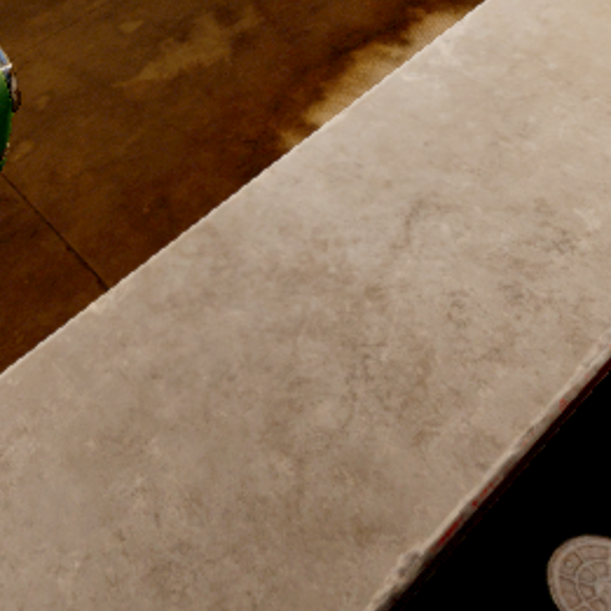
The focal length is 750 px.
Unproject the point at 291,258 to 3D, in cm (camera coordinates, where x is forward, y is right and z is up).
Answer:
(301, -7, 20)

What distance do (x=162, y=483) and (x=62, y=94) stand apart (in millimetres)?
2413

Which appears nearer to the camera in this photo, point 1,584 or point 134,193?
point 1,584

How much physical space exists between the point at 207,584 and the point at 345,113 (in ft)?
6.64

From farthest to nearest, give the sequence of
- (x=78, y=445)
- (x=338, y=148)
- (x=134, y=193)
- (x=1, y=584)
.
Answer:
(x=134, y=193) > (x=338, y=148) > (x=78, y=445) > (x=1, y=584)

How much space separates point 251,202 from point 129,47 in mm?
1702

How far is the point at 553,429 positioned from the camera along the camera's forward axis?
2726mm

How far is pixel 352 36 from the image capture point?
402 centimetres

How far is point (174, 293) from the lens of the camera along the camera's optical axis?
297 centimetres

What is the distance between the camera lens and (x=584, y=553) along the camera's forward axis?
8.53ft

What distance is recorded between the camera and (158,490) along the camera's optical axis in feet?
8.44

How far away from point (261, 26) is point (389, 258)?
77.6 inches

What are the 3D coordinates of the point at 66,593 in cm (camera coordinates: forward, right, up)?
(243, -74, -85)

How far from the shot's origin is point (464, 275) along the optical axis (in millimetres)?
2909

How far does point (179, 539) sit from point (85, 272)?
1.32 metres

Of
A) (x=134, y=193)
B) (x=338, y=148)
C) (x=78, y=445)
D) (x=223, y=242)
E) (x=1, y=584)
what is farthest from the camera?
(x=134, y=193)

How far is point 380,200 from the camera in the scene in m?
3.13

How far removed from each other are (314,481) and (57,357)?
1065 millimetres

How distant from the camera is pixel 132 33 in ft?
13.9

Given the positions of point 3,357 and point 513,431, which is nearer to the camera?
point 513,431

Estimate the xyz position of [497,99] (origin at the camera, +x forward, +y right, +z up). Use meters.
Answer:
(3.38, 0.85, 0.94)

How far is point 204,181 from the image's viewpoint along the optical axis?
139 inches

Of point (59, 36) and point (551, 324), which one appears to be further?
point (59, 36)
